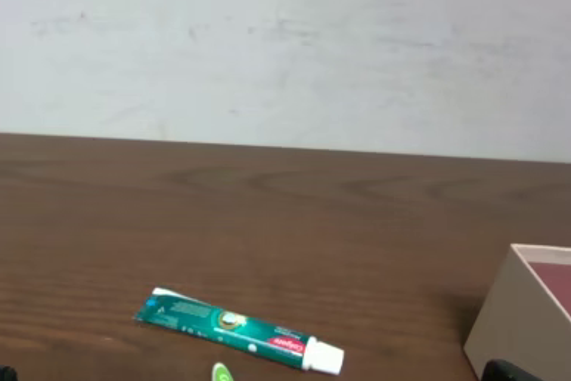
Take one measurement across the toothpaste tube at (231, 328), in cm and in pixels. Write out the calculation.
Real size ≈ 14.1 cm
Opposite edges: (145, 303), (341, 361)
Size in the image = √((341 − 145)² + (361 − 303)²) = 204 px
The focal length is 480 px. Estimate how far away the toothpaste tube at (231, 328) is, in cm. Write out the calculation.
Distance = focal length × real size / size in the image = 480 × 14.1 / 204 = 33.2 cm
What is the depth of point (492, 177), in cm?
58.8
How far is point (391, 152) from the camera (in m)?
0.63
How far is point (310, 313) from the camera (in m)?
0.36
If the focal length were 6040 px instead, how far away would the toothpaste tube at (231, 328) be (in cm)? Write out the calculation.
Distance = focal length × real size / size in the image = 6040 × 14.1 / 204 = 417.5 cm
